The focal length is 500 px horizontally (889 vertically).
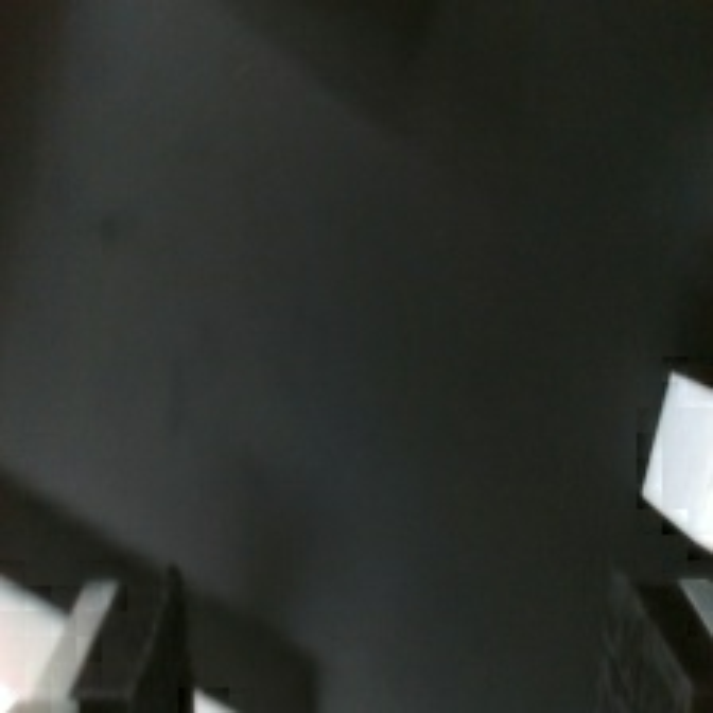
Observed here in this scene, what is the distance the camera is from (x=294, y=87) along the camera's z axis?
7.18 inches

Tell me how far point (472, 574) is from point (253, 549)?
0.287 feet

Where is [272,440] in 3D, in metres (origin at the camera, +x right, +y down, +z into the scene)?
(-0.034, 0.019, 0.192)

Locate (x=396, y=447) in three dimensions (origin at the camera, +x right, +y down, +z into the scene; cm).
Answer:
(1.4, 2.1, 19.6)

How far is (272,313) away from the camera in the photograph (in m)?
0.188

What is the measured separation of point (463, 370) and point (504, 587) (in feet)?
0.176

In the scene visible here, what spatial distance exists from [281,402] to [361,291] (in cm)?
3.9

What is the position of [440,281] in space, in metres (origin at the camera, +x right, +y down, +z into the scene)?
(0.030, -0.015, 0.193)

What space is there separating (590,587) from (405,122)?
0.429ft

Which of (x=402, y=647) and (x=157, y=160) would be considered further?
(x=402, y=647)

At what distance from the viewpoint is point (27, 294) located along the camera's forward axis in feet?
0.586

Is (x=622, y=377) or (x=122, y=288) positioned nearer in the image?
(x=122, y=288)

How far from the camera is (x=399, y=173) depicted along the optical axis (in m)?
0.188

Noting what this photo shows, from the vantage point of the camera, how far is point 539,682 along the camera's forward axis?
8.24 inches

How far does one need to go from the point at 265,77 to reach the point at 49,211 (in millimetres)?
80

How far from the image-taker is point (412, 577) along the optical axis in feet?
0.660

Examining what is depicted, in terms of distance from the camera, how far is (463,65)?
0.187m

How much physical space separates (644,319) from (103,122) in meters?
0.208

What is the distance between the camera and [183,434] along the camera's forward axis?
18.8cm

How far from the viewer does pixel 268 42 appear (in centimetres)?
18.0
